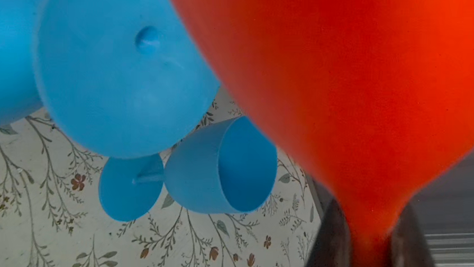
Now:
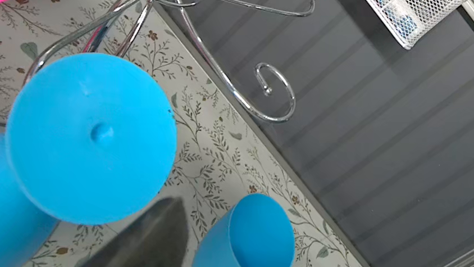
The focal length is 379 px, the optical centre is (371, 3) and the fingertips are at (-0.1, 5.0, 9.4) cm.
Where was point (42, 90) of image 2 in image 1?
out of view
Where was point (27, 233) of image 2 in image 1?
[17, 106]
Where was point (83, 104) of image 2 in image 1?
out of view
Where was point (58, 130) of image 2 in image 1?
[101, 20]
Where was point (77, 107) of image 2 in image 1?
[129, 0]
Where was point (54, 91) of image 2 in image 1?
out of view
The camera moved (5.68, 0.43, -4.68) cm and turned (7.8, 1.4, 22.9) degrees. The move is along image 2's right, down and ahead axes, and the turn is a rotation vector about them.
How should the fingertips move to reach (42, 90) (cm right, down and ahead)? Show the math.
Match in image 1: out of view, so can't triangulate
Depth by eye ≈ 16.1 cm
Right of the camera ≈ -14.0 cm
Down from the camera ≈ 3.4 cm
From the fingertips = (right, down, depth) − fingertips = (-14.0, 3.4, 16.1) − (-0.1, 5.0, 9.4) = (-13.9, -1.6, 6.7) cm
Would the fingertips close on that exact spot? no
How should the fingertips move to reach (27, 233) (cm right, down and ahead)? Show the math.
Match in image 1: (17, 106)
Lens distortion: small, but non-square pixels can throw off triangulation
Depth by eye ≈ 19.8 cm
Right of the camera ≈ -18.0 cm
Down from the camera ≈ 11.3 cm
From the fingertips = (right, down, depth) − fingertips = (-18.0, 11.3, 19.8) − (-0.1, 5.0, 9.4) = (-17.9, 6.3, 10.4) cm
Would the fingertips close on that exact spot? no
